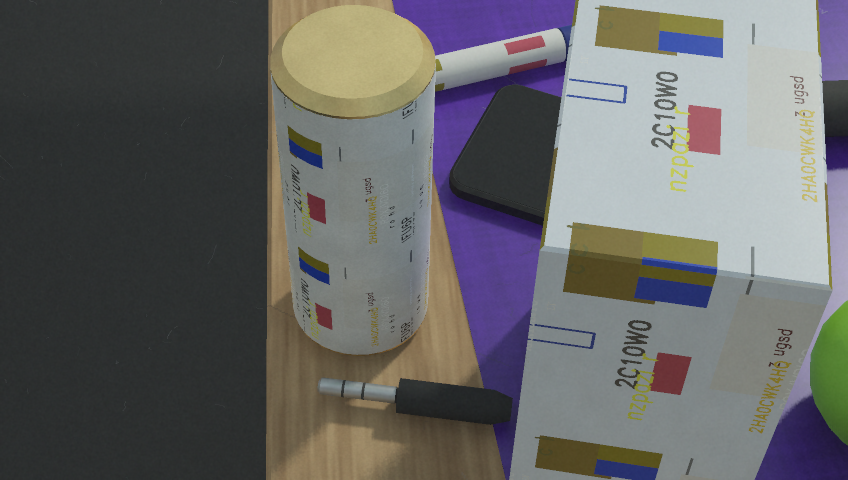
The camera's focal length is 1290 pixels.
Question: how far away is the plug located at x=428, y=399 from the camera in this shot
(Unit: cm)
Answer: 47.2 centimetres

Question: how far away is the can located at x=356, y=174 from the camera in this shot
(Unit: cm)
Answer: 41.8 centimetres

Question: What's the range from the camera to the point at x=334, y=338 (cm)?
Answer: 48.8 centimetres

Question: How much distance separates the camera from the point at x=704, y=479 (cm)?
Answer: 31.2 centimetres

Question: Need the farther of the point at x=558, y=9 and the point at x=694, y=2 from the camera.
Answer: The point at x=558, y=9

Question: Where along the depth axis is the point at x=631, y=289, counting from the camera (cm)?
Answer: 26.4 centimetres

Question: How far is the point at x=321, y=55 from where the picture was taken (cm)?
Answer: 41.1 centimetres

